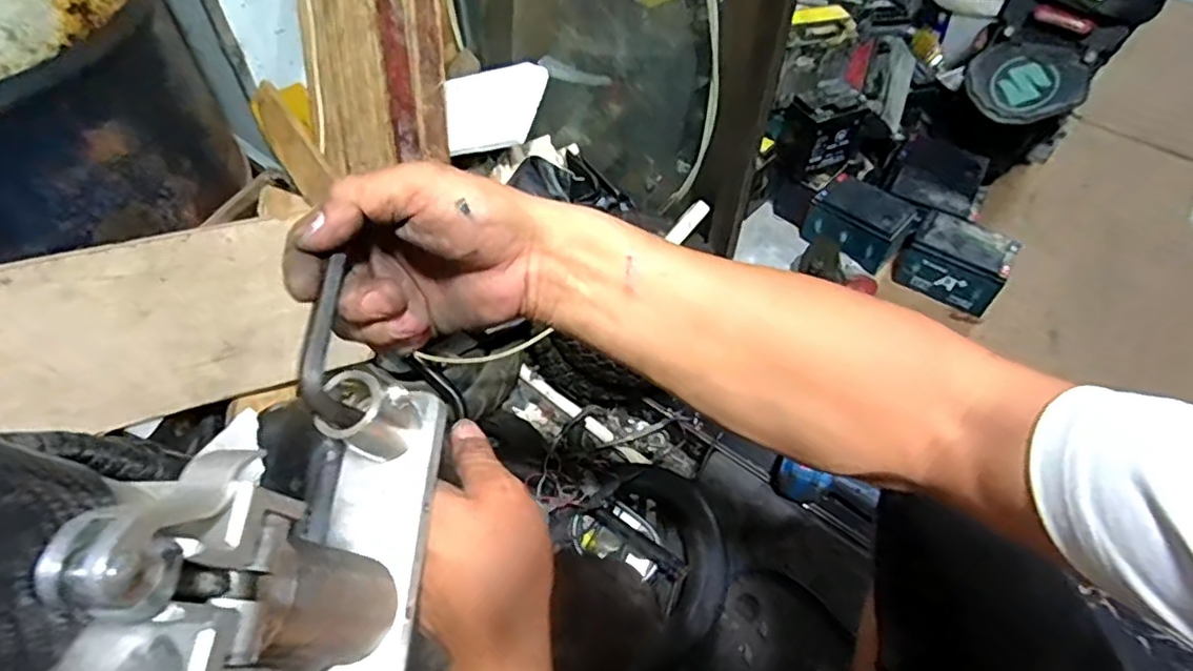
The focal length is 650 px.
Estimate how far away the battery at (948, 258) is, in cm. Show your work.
Edges: (906, 239), (1005, 284)
True size ≈ 18.2 cm
Size in pixels = √((1005 - 906)² + (284 - 239)²) = 109 px
Depth = focal length × true size / size in pixels = 650 × 18.2 / 109 = 108.5 cm
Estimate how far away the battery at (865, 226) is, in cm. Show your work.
Edges: (813, 199), (900, 244)
True size ≈ 17.3 cm
Size in pixels = √((900 - 813)² + (244 - 199)²) = 98 px
Depth = focal length × true size / size in pixels = 650 × 17.3 / 98 = 114.7 cm
